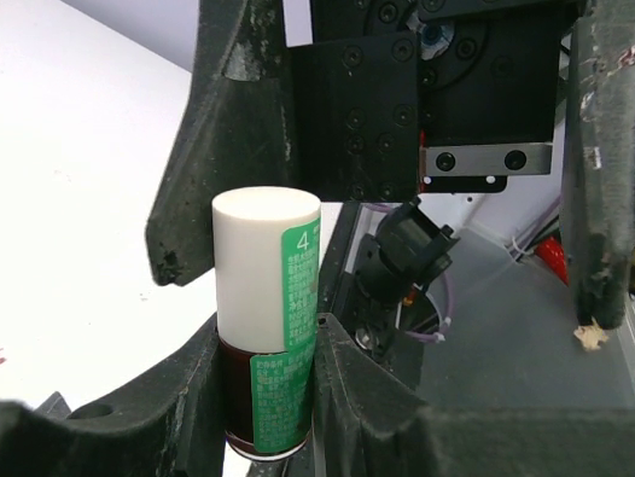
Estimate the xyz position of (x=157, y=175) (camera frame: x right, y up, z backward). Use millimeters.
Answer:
(-204, 79, -597)

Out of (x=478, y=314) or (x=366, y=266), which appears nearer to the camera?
(x=366, y=266)

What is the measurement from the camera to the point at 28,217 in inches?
18.60

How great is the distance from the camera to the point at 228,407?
11.4 centimetres

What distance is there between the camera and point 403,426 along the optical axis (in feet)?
0.13

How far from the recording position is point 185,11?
763 mm

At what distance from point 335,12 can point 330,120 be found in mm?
36

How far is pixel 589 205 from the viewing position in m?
0.07

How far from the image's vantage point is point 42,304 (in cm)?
41.8

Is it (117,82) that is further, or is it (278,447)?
(117,82)

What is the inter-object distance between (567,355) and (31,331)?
721 mm

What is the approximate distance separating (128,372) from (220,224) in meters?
0.37

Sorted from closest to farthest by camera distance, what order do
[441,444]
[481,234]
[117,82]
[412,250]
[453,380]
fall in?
[441,444], [412,250], [453,380], [117,82], [481,234]

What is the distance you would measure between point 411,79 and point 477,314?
0.61 m

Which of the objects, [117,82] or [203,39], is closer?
[203,39]

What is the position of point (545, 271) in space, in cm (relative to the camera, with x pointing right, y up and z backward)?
(41.2, -6.0, -86.9)

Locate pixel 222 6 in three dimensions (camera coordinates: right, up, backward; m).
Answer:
(-0.025, 0.060, -0.125)

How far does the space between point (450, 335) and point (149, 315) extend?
0.40m

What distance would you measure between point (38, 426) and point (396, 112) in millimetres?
128

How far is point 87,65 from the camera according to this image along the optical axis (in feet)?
2.25

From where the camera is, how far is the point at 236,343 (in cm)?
10.6

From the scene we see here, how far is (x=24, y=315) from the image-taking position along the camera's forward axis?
405 millimetres

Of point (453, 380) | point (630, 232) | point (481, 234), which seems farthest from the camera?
point (481, 234)
